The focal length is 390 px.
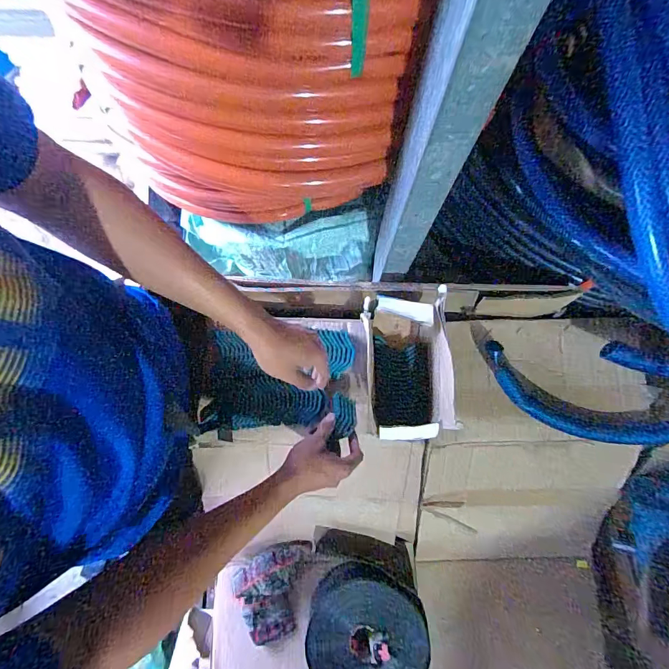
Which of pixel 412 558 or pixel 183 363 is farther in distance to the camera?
pixel 412 558

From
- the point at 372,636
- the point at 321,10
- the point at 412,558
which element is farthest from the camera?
the point at 412,558

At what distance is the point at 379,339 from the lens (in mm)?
632

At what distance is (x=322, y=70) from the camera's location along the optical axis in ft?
1.110

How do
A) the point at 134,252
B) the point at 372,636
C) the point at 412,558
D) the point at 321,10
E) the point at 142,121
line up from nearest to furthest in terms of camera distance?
the point at 321,10 < the point at 134,252 < the point at 142,121 < the point at 372,636 < the point at 412,558

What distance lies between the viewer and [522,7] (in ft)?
0.688

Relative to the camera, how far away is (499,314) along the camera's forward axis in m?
0.676

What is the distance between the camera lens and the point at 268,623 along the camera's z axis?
76.9cm

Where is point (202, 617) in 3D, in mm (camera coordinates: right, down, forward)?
(-335, 719, 979)

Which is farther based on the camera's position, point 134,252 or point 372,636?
point 372,636

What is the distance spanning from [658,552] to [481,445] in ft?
1.454

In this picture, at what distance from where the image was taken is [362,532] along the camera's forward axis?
2.553 feet

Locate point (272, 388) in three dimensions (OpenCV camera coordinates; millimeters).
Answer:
(-103, 89, 638)

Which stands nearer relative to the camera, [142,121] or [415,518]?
[142,121]

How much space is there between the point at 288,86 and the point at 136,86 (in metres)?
0.167

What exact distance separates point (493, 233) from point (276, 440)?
0.493 m

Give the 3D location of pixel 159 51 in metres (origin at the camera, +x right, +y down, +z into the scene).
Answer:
(-0.159, -0.257, 0.350)

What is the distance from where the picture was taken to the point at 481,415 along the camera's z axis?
63.6 centimetres

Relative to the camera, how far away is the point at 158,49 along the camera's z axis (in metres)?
0.348

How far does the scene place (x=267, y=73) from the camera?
342 millimetres

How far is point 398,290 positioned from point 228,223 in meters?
0.332

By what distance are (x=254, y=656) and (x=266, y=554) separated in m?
0.189

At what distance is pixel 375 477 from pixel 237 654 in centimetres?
46.3
